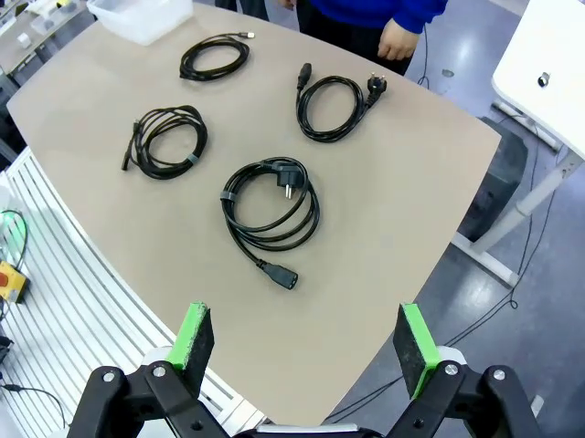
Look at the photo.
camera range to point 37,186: 73.6 centimeters
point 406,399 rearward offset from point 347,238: 69.9 centimeters
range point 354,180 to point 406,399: 106.3 centimeters
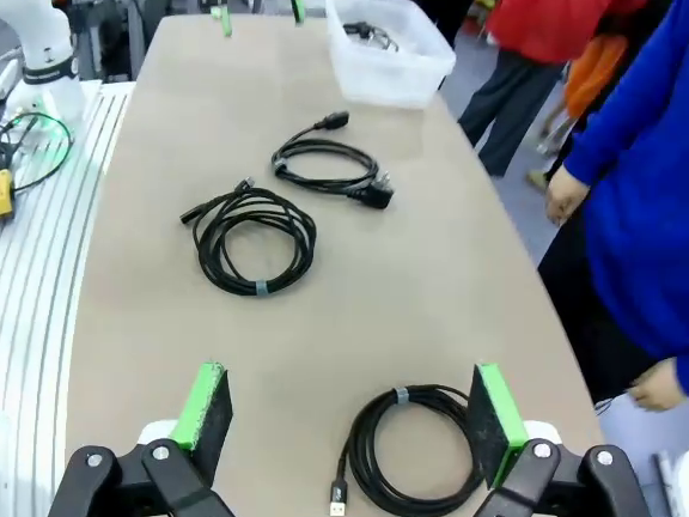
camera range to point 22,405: 45.2 centimeters
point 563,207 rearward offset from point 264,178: 15.1 centimeters
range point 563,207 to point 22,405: 94.3 centimeters
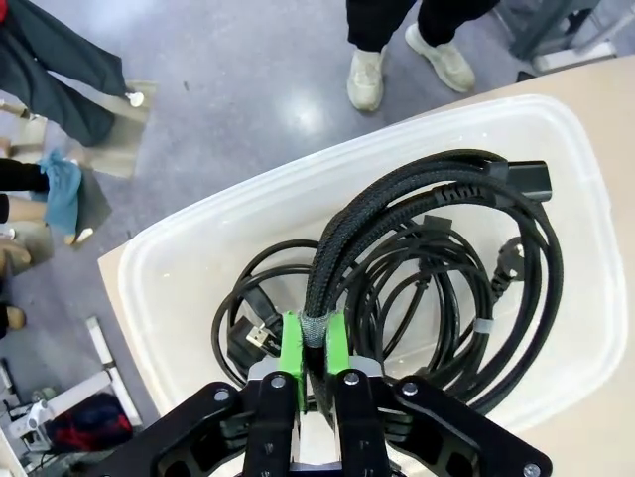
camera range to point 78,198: 130.5 centimeters
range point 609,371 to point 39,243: 191.0 centimeters
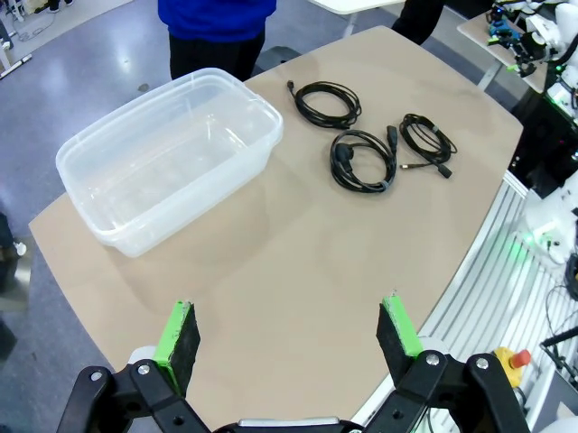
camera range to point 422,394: 8.2 centimeters
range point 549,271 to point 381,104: 71.0 centimeters
